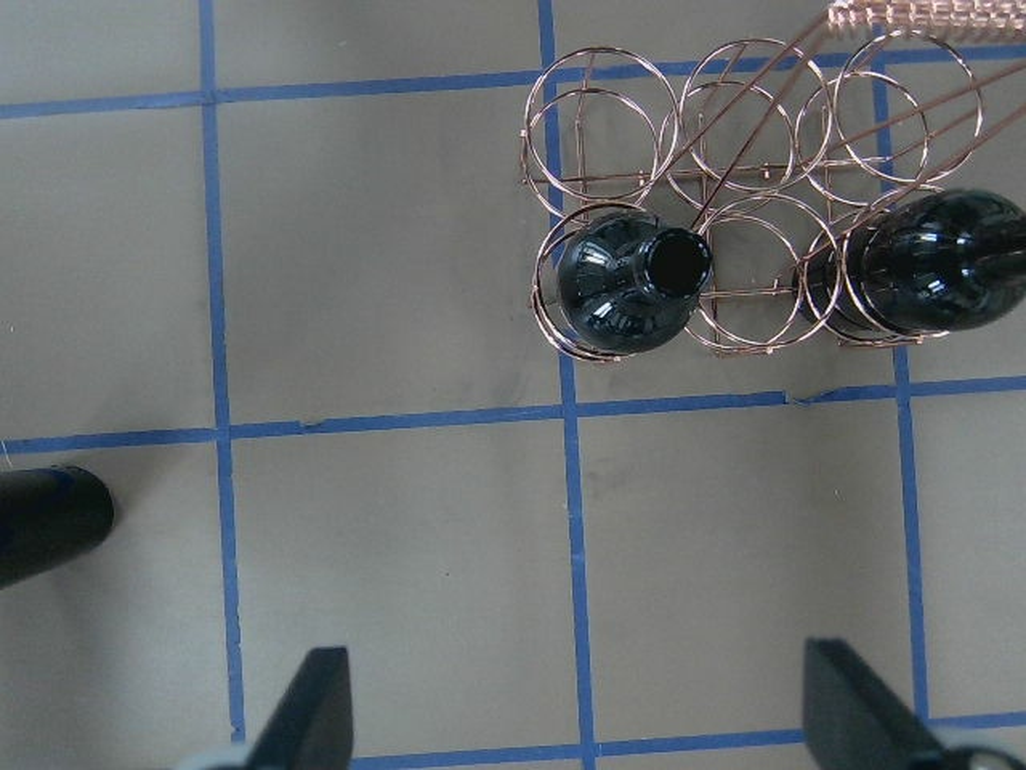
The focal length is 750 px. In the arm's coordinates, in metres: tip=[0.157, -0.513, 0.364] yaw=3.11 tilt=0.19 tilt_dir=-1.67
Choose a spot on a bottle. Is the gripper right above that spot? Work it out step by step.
Bottle: pixel (938, 263)
Where the gripper would land: (530, 505)
Offset right in the image: about 0.199 m
Offset up in the image: about 0.127 m
Image right, in the arm's axes = (cos(yaw), sin(yaw)) = (cos(3.11), sin(3.11)) = (-1.000, 0.032)
Image up, in the arm's axes = (-sin(yaw), cos(yaw)) = (-0.032, -1.000)
Move = offset right * image right + offset up * image up = 0.199 * (-1.000, 0.032) + 0.127 * (-0.032, -1.000) = (-0.203, -0.121) m
Goal = tip + move = (0.157, -0.513) + (-0.203, -0.121) = (-0.046, -0.634) m
Distance to move = sqrt((-0.203)^2 + (-0.121)^2) = 0.236 m
Lined up (within 0.02 m)? 0.236 >= 0.02, so no
